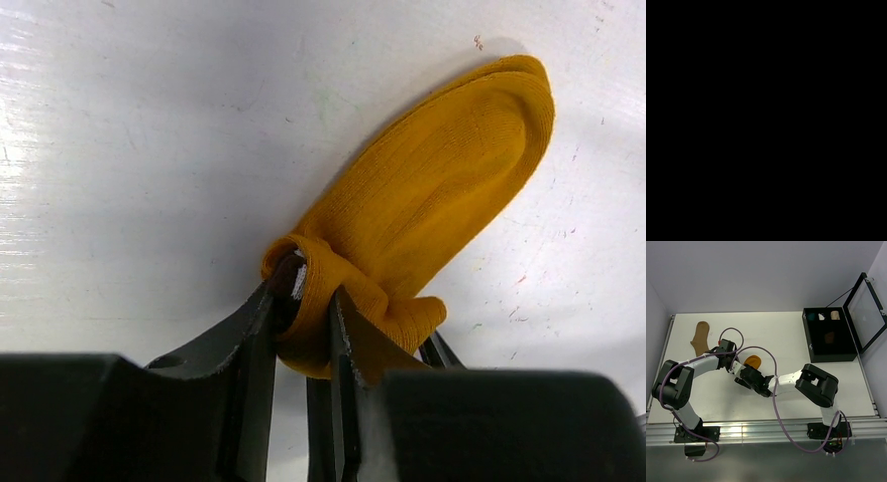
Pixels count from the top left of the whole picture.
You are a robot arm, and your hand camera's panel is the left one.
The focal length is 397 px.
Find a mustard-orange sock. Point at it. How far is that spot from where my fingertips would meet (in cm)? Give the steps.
Where the fingertips would meet: pixel (305, 290), depth ≈ 14.9 cm
Mustard-orange sock: pixel (444, 170), depth ≈ 15.7 cm
Forward = object depth - fingertip depth = 15.7 - 14.9 = 0.8 cm
Right of the fingertips ≈ 5.5 cm
Down from the fingertips ≈ -4.7 cm
Distance = sqrt(forward^2 + right^2 + down^2) = sqrt(0.8^2 + 5.5^2 + (-4.7)^2) = 7.3 cm
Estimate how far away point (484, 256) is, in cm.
20.8
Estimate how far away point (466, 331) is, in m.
0.240
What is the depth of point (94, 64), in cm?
9.9
